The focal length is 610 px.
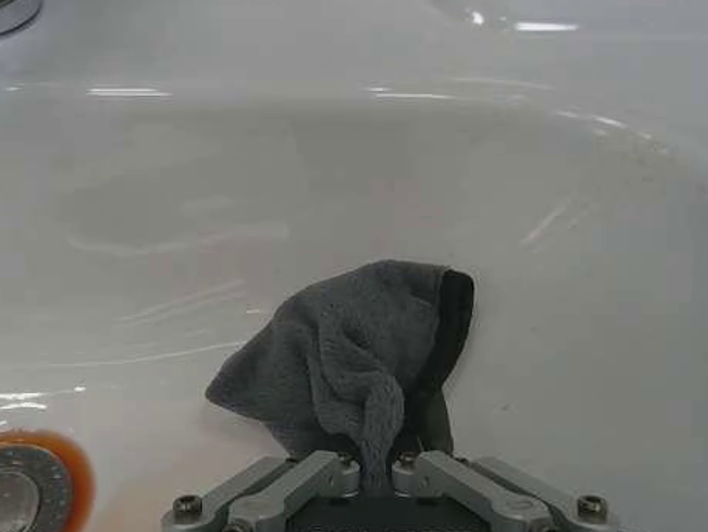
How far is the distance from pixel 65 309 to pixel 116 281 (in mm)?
29

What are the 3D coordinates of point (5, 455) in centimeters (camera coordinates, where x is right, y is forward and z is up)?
(-15.5, 25.8, -8.4)

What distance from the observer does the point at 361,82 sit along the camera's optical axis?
0.23 m

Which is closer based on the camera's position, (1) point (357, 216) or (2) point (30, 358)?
(1) point (357, 216)

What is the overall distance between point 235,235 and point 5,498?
0.15m

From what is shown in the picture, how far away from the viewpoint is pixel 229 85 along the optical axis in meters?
0.23

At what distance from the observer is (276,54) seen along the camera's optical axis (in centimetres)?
24.2

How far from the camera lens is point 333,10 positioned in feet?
0.87

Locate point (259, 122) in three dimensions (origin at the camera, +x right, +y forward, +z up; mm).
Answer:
(-35, 229, 54)

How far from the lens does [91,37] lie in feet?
0.80

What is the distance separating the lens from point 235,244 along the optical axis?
25.1 centimetres

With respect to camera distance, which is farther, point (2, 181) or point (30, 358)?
point (30, 358)

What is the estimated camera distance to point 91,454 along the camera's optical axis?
10.16 inches

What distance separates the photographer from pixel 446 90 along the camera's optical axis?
0.768 ft

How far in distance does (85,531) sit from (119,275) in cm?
10.9

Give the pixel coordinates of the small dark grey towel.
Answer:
(355, 356)

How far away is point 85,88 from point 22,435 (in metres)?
0.16

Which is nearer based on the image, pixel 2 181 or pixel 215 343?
pixel 2 181
